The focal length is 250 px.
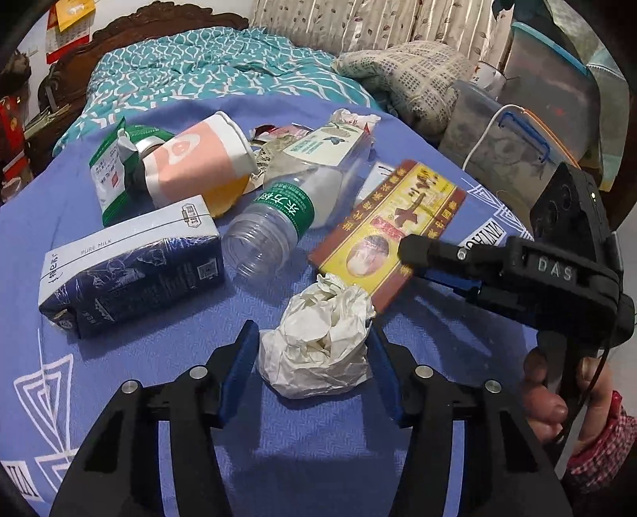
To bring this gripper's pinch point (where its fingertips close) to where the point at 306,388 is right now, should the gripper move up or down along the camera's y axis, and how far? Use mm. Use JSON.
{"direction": "down", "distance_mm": 23}

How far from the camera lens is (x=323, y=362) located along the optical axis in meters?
0.106

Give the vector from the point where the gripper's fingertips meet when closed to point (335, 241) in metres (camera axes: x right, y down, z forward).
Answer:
(0.015, -0.051, 0.019)

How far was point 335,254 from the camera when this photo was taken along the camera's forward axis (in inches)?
5.77

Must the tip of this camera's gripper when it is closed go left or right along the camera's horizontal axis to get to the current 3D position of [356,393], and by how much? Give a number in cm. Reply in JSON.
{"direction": "right", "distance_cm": 2.6}

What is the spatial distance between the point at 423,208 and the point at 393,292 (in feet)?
0.214

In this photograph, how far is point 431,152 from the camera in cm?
42.3

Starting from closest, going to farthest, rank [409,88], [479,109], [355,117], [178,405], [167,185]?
[178,405] → [167,185] → [355,117] → [479,109] → [409,88]

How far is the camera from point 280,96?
0.408 metres

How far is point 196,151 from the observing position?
0.160 metres

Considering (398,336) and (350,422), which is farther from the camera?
(398,336)

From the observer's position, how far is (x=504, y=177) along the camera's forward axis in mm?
463

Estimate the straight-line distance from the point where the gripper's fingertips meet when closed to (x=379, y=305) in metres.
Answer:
0.040

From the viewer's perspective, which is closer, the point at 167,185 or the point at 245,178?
the point at 167,185

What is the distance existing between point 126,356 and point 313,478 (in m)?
0.131

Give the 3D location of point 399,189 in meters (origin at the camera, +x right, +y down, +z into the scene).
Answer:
(0.062, -0.056, 0.159)

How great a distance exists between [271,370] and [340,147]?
0.166 m

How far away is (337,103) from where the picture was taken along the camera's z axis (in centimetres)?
43.9

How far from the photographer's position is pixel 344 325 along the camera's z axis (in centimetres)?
11.0

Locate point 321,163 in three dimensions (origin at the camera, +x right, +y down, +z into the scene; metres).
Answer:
(0.006, -0.072, 0.158)

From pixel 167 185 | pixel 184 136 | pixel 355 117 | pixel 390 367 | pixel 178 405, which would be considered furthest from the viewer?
pixel 355 117

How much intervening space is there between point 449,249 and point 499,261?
3.0cm

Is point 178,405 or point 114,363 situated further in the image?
point 114,363

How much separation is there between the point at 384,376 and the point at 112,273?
13.6 cm

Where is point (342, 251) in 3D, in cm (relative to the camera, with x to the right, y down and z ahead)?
(1.9, -1.0, 14.7)

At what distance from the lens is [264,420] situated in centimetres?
11.2

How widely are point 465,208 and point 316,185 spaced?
0.872 ft
